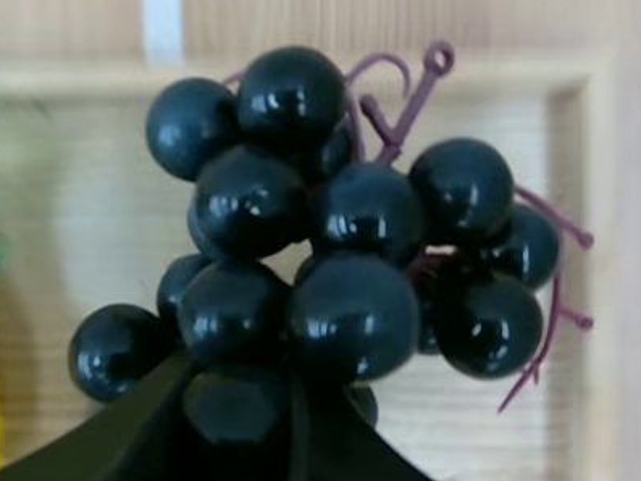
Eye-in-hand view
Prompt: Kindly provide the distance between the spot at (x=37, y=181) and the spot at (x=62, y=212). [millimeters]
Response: 12

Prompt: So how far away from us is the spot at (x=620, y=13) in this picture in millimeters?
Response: 188

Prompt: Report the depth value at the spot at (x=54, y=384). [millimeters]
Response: 199

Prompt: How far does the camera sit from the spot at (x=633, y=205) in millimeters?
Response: 194

